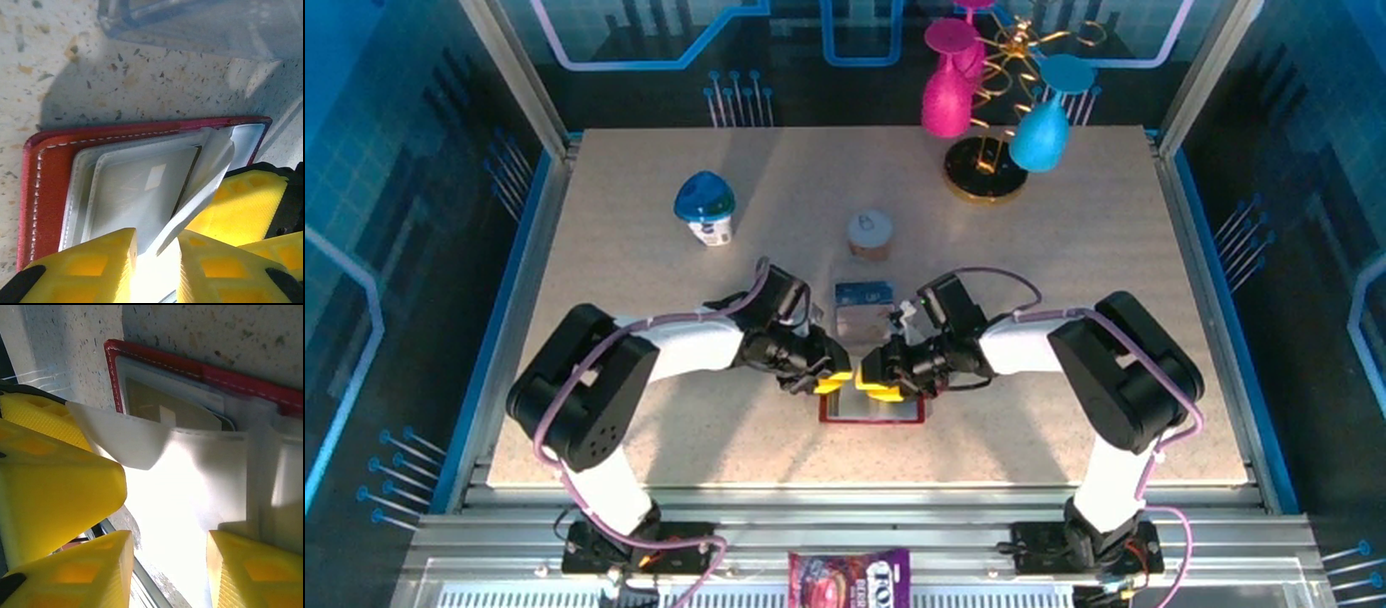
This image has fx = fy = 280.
[INFO] offset from gripper axis to the pockets at <179, 480> (centimetres; use signs: + is right and up): 0.3, 1.8
[INFO] the pockets at <179, 480> ahead of fingertips along the tool axis (centimetres): 1.1
